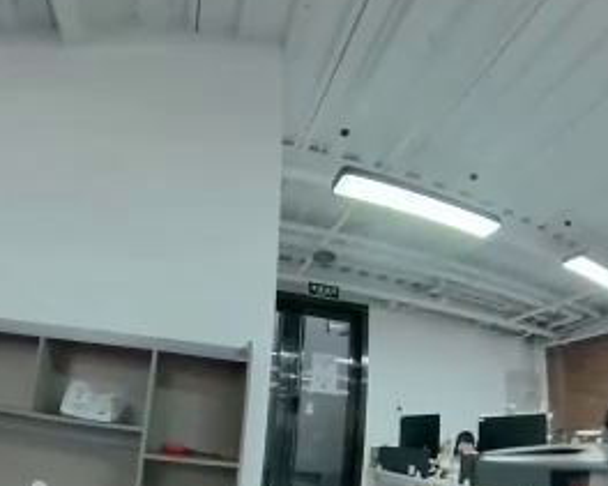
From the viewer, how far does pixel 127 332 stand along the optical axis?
0.91 metres

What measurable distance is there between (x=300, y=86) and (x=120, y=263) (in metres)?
1.54

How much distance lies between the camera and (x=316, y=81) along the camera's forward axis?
2.06m

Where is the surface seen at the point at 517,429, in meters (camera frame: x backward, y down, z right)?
(-2.208, 1.184, 1.617)

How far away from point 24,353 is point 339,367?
3.61 m

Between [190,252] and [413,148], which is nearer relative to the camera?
[190,252]

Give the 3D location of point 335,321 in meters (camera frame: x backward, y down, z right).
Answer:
(-4.203, 0.913, 0.391)

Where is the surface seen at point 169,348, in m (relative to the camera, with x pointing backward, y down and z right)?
(-0.807, 0.257, -0.337)

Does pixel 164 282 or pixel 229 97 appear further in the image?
pixel 229 97

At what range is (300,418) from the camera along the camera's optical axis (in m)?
3.49

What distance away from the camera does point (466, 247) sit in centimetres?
351.3

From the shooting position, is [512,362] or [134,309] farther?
[512,362]

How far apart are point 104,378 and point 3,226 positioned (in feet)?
2.15

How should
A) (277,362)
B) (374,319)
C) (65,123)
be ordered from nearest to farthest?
(65,123) → (277,362) → (374,319)

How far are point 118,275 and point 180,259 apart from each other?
205mm

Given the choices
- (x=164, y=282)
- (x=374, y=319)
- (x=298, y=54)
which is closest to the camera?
(x=164, y=282)

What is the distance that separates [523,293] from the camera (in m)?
3.96

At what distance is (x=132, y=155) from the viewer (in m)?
1.22

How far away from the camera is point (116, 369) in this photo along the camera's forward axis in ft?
2.76

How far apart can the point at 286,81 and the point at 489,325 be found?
15.025 ft

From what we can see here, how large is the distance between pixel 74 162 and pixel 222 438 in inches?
43.15

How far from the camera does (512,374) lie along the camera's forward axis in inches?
191.59

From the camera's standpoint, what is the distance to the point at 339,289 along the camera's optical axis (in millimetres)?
3724
